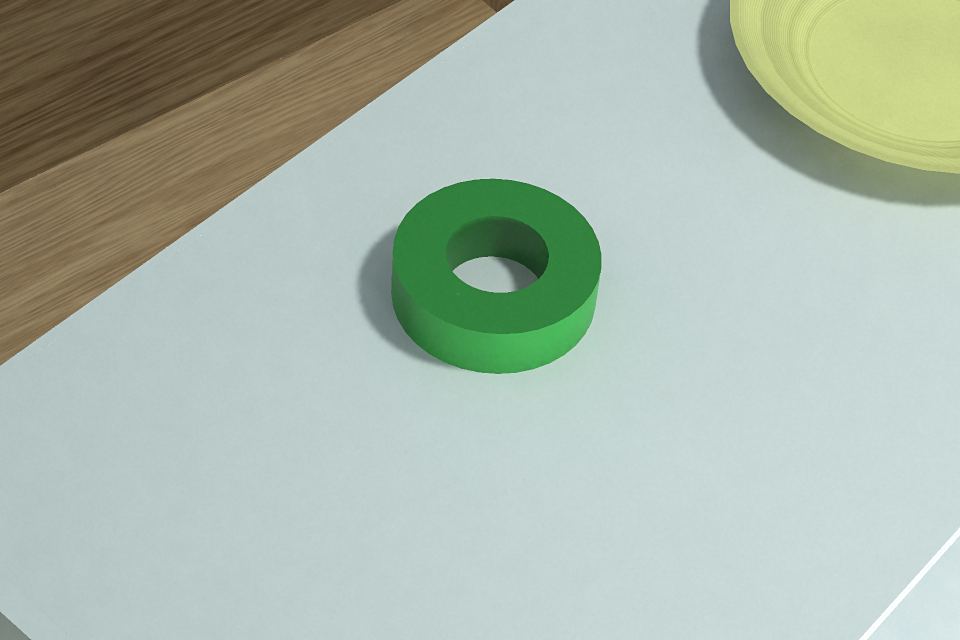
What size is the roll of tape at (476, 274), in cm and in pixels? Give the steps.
Actual size ≈ 6.3 cm
Endpoints: (392, 268), (598, 284)
Size in the image = √((598 − 392)² + (284 − 268)²) = 207 px
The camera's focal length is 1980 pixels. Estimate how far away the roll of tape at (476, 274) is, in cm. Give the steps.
Depth = focal length × actual size / size in the image = 1980 × 6.3 / 207 = 60.3 cm
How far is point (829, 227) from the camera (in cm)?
65.6
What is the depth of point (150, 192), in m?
1.25
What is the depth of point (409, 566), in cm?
56.1
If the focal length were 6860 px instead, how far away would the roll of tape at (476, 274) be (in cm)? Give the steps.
Depth = focal length × actual size / size in the image = 6860 × 6.3 / 207 = 208.8 cm
